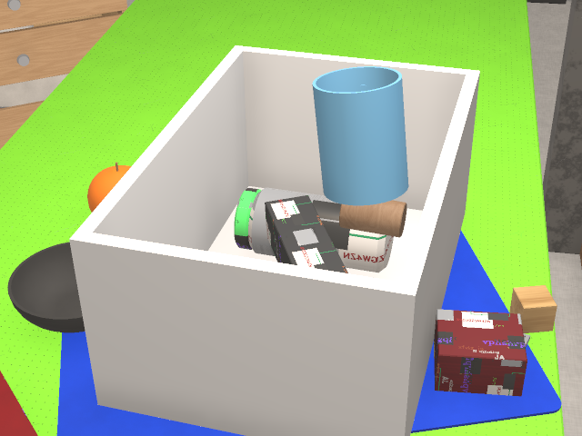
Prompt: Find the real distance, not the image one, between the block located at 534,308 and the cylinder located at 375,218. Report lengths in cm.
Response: 16.5

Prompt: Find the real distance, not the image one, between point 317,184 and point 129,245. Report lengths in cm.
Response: 39.7

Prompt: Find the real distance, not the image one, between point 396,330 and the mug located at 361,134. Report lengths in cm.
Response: 22.8

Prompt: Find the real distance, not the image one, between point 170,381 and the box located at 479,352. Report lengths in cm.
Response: 25.6

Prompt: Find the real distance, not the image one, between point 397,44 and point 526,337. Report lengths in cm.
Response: 69.9

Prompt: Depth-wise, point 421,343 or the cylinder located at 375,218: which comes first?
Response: point 421,343

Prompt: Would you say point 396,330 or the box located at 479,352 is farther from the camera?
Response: box located at 479,352

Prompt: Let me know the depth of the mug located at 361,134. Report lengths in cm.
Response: 82.5

